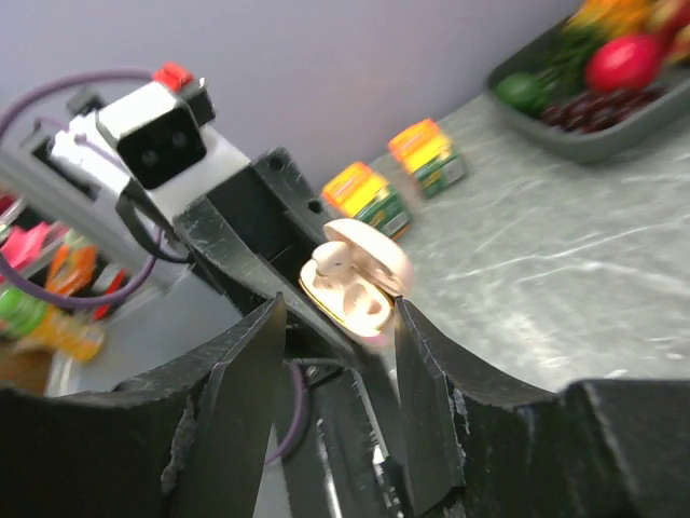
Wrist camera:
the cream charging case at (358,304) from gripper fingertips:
3.7 cm
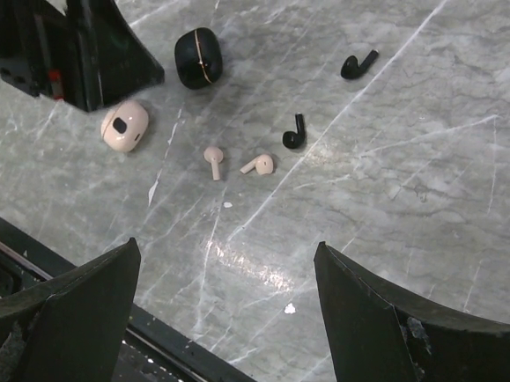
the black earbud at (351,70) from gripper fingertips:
19.9 cm
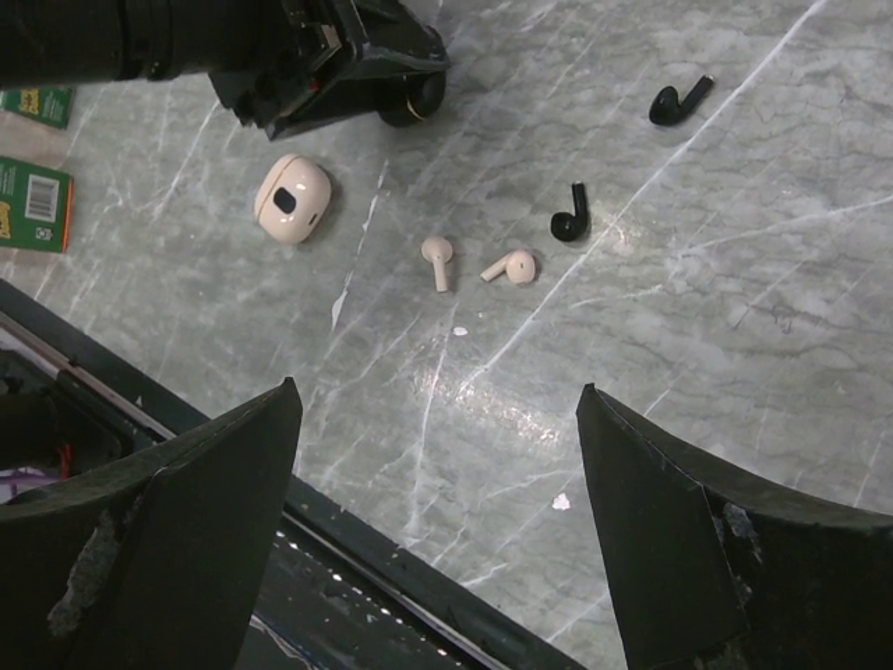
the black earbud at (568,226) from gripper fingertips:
15.8 cm
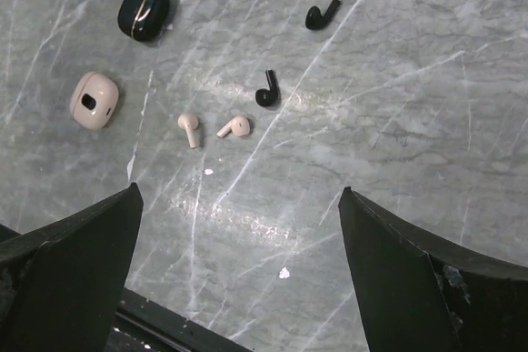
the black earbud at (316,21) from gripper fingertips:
18.0 cm
